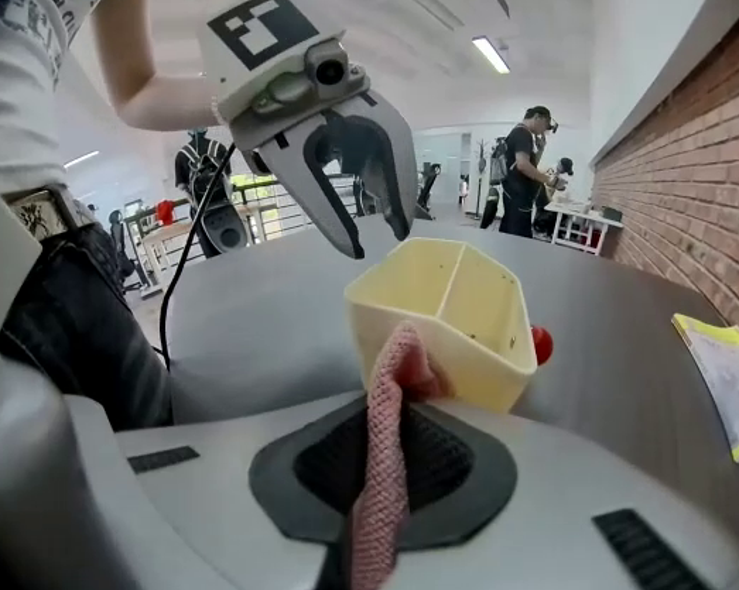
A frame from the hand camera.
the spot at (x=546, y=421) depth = 12.2 cm
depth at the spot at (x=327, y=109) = 11.4 cm
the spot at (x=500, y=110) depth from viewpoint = 320.4 cm
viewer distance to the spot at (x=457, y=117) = 383.4 cm
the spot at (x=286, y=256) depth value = 51.7 cm
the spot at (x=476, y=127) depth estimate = 372.1 cm
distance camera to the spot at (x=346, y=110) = 11.6 cm
